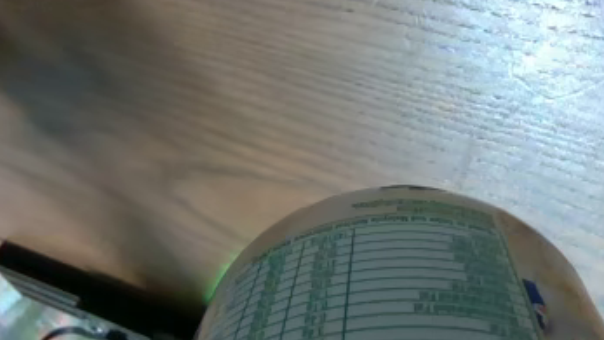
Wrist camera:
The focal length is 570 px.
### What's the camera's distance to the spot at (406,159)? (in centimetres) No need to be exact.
Estimated at 21 centimetres.

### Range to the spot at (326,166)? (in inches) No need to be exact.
Maybe 9 inches.

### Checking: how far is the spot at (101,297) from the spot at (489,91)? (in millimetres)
Approximately 401 millimetres.

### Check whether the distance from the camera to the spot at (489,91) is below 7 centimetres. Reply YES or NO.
NO

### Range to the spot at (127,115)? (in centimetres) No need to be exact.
The camera is 28 centimetres from the spot at (127,115).

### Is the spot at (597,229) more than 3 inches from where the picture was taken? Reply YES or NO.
YES

